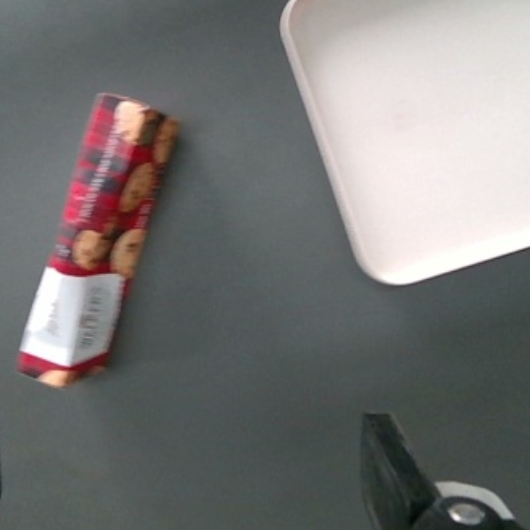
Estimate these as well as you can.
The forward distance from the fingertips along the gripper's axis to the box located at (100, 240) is 33.0 centimetres.
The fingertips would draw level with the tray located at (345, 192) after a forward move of 35.9 centimetres.
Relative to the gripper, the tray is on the right.
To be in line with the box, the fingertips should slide 8.0 centimetres to the left.
